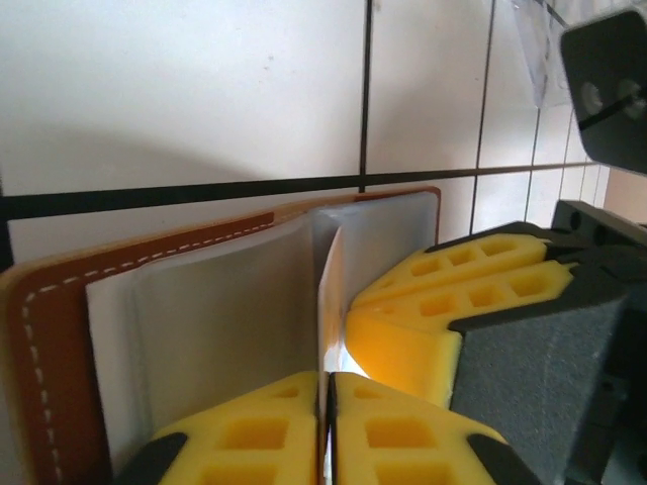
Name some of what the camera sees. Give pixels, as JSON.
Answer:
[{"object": "thin pale strip", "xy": [331, 293]}]

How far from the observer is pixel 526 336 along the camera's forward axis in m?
0.092

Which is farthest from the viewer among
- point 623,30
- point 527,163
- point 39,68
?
point 527,163

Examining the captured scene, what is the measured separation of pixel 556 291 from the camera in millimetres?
97

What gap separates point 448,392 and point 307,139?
0.077 metres

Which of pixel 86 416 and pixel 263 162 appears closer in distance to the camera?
pixel 86 416

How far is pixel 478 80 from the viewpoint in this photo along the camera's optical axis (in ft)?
0.624

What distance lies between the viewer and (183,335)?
88 mm

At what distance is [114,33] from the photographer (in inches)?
2.85

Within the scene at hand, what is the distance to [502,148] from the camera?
0.755 ft

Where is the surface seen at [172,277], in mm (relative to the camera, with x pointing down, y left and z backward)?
(7, 32, -84)

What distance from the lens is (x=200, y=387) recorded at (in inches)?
3.65

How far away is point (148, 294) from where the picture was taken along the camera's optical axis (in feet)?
0.265

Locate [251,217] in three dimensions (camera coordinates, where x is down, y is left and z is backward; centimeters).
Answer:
(-0.7, 1.8, -10.3)

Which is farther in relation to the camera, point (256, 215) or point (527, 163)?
point (527, 163)

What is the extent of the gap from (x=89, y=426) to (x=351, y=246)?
0.265 ft

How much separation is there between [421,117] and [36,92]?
128mm
